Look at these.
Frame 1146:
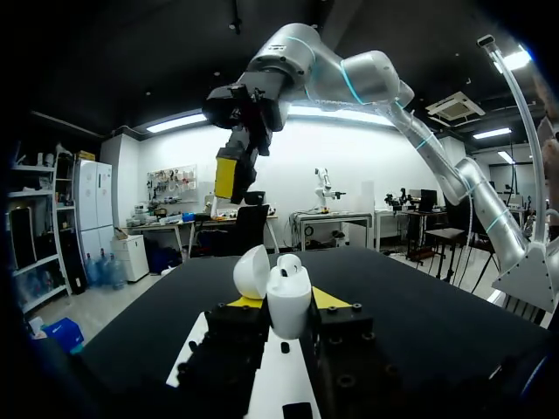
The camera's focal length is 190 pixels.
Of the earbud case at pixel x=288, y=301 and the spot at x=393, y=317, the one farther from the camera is the spot at x=393, y=317.
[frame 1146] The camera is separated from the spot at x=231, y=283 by 0.41 meters.
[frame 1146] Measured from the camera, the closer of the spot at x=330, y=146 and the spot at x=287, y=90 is the spot at x=287, y=90.
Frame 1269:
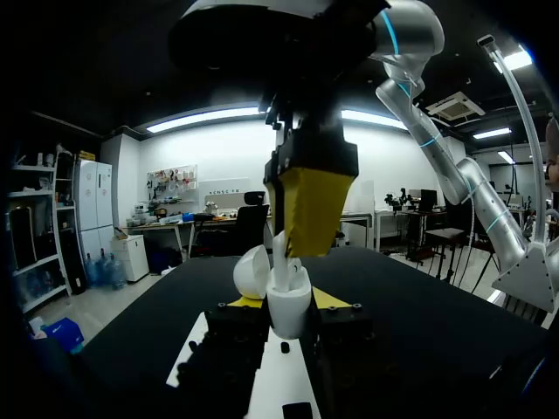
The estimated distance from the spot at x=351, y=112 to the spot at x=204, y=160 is 2.69 meters.
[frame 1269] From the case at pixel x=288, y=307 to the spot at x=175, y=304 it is 0.34 meters.
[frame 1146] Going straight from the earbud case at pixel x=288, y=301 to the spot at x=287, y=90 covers 0.24 meters.
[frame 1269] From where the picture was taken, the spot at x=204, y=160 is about 2.89 meters away.
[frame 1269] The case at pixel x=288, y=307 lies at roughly 0.08 meters from the camera.
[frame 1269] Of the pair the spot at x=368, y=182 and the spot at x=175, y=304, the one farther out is the spot at x=368, y=182.
